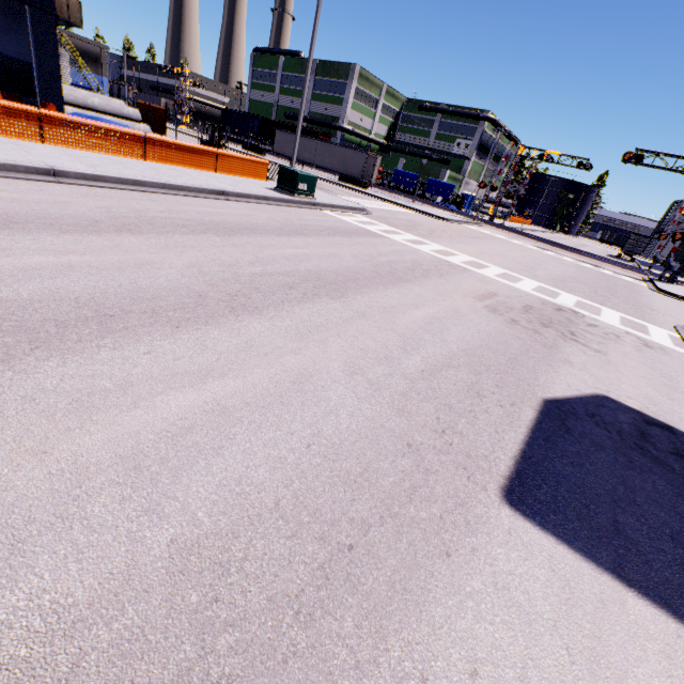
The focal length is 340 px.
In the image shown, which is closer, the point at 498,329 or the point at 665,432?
the point at 665,432

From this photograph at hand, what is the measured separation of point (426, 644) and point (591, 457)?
323cm

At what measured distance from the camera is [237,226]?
9.59 m

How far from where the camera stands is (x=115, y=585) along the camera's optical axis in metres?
1.86

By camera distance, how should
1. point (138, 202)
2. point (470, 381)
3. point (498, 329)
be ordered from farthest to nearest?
point (138, 202) > point (498, 329) > point (470, 381)

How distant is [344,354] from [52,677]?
3.71m

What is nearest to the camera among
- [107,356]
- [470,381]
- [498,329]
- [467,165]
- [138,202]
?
[107,356]

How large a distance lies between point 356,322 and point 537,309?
677 cm

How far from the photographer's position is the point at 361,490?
9.24 feet

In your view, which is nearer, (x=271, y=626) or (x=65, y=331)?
(x=271, y=626)

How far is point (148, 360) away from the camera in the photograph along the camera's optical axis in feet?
11.7

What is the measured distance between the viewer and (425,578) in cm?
231

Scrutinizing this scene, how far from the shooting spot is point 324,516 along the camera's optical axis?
252 centimetres

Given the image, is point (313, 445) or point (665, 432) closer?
point (313, 445)

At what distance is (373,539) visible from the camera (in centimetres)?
247

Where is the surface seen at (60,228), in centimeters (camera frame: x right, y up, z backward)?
(-506, 205, -615)

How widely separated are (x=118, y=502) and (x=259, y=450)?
3.35 feet

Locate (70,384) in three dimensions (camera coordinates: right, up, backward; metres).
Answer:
(-2.40, -0.37, -3.02)

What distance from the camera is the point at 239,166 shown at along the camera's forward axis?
689 inches

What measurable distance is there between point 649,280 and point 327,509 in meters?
36.5

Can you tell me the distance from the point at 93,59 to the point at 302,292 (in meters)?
102

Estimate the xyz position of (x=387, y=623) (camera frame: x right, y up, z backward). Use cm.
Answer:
(27, -167, -203)

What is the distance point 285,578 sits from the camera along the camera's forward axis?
6.89 feet
